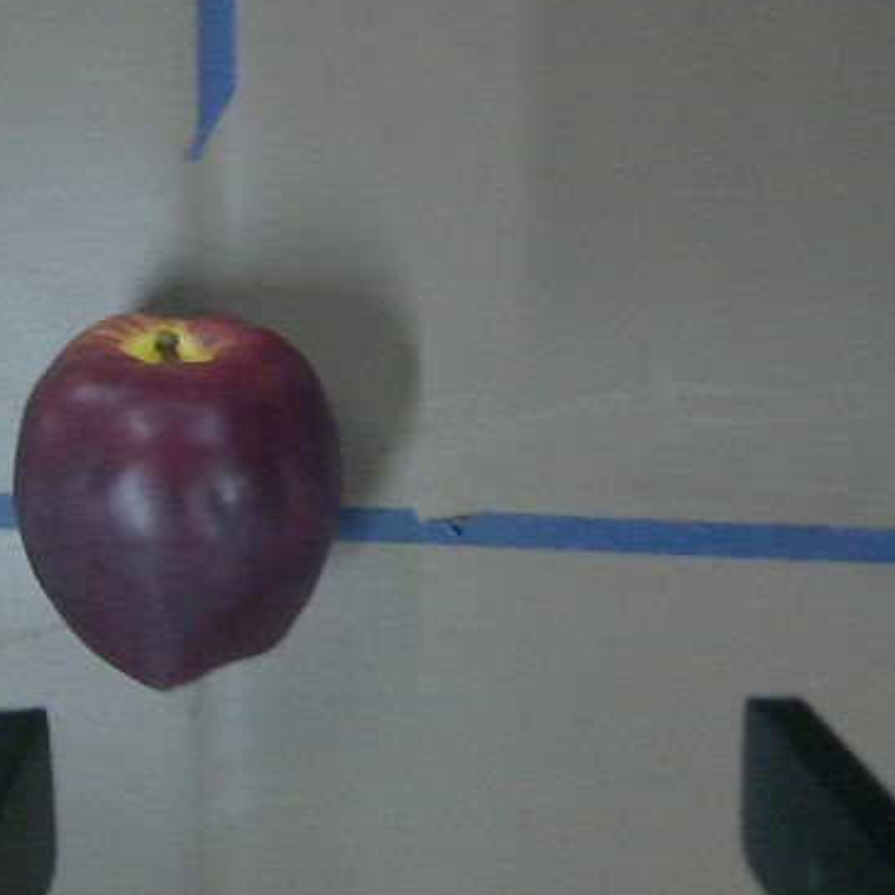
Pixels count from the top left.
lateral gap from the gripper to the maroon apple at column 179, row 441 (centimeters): left 4.0
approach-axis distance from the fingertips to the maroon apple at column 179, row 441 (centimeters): 9.4
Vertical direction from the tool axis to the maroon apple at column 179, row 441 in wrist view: up
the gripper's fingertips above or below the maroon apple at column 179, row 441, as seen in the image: below
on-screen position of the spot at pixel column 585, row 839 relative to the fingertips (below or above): below
